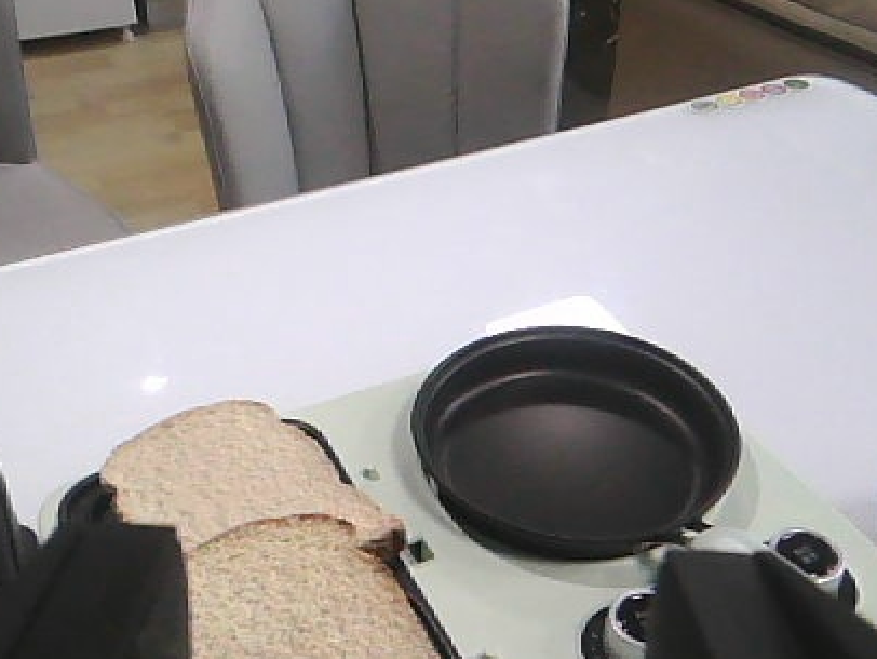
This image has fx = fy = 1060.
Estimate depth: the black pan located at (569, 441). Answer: 559 mm
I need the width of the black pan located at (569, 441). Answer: 162 mm
